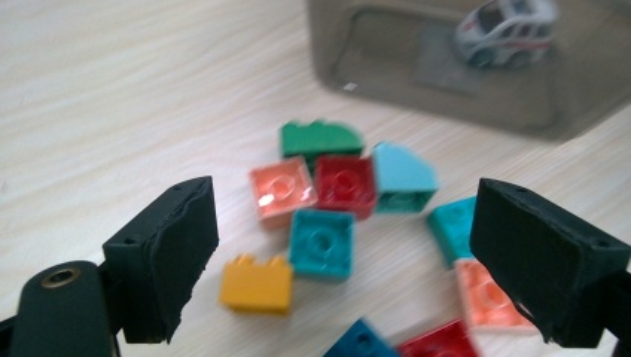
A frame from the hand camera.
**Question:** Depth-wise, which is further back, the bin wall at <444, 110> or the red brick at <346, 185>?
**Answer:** The bin wall

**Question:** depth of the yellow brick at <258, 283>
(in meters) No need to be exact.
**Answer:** 0.15 m

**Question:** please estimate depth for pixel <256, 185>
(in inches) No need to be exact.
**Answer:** 7 in

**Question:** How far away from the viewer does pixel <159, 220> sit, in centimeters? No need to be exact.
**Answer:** 7 cm

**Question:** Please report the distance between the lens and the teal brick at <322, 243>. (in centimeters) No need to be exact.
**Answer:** 17 cm

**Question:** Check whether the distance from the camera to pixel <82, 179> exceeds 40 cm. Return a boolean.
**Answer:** False

